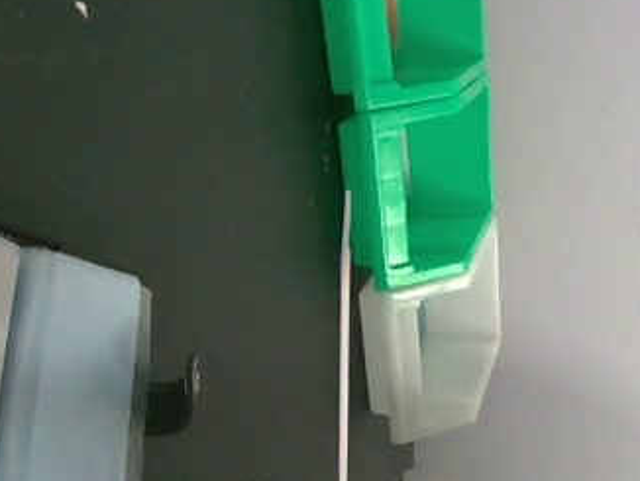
Query: Could you check if the point at column 395, row 114 is closer to the camera than 30 centimeters?
Result: no
Query: How far away does the point at column 487, row 211 sit from the point where this was shot?
Result: 64 centimeters
Query: Okay, the point at column 95, row 181 versus the point at column 589, row 116: which one's closer to the camera?
Result: the point at column 95, row 181
Query: From the viewpoint of this shot, is the point at column 495, row 319 under 200 centimeters away?
Result: yes
Query: how far apart the point at column 395, row 114 and the point at column 69, row 218
Result: 27 centimeters
